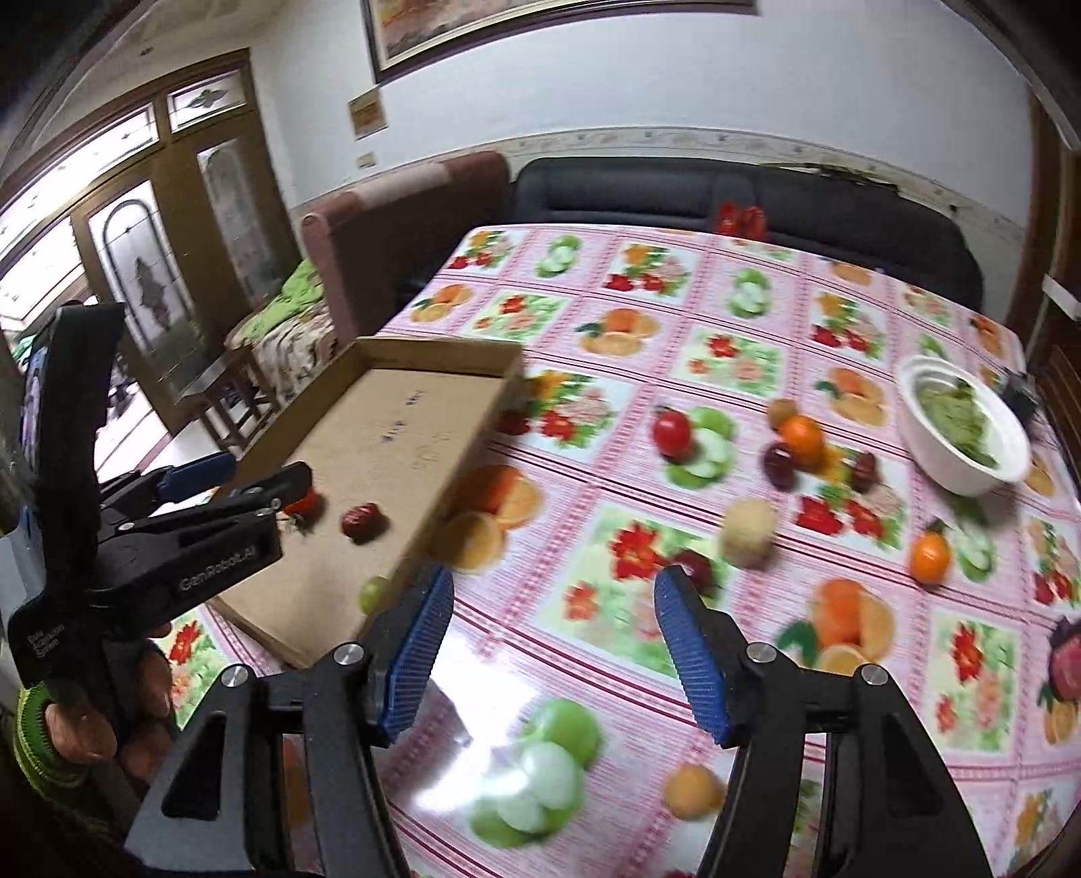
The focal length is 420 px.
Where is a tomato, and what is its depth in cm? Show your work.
Location: (673, 440)
Edge pixels: (672, 409), (672, 459)
Apparent size = 459 − 409 = 50 px
Real size ≈ 3.5 cm
Distance from the camera = focal length × real size / apparent size = 420 × 3.5 / 50 = 29.4 cm
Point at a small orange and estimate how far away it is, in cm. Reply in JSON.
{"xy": [801, 431], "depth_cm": 25.4}
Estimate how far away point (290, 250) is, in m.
2.51
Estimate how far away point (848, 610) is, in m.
0.19
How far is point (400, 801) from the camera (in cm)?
14.6
